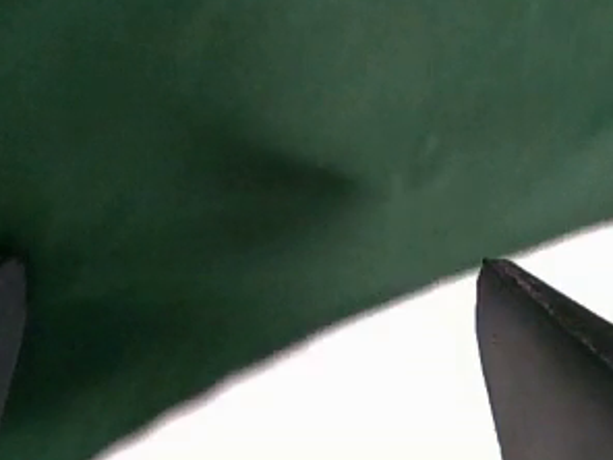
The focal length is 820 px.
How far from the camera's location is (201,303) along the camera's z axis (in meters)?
0.180

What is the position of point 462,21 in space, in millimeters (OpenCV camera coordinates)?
(32, -43, 167)

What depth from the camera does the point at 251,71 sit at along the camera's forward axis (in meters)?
0.148

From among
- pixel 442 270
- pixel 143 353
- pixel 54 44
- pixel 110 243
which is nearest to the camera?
pixel 54 44

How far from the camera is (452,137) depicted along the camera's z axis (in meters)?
0.184

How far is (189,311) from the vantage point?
0.181m

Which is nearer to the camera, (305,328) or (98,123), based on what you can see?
(98,123)

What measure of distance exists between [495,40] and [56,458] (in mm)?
136

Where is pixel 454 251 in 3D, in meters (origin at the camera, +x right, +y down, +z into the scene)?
(0.038, 0.005, 0.213)

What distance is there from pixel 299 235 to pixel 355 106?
32mm

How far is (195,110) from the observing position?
0.487 ft

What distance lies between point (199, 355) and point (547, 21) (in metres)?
0.109

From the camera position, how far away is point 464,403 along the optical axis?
0.894 feet

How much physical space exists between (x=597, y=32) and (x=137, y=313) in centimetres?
12.1

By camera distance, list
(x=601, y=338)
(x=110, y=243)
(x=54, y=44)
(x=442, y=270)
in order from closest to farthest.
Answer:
(x=601, y=338) < (x=54, y=44) < (x=110, y=243) < (x=442, y=270)

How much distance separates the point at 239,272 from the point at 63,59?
66 mm

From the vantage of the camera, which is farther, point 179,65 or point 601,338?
point 179,65

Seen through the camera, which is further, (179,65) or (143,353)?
(143,353)

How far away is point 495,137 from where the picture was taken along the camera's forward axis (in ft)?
0.627

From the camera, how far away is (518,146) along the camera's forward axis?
19.7 centimetres

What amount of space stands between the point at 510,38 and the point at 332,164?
4.8 cm

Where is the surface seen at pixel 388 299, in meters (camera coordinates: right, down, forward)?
(0.021, 0.018, 0.214)

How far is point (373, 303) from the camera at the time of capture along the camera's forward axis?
21.2cm
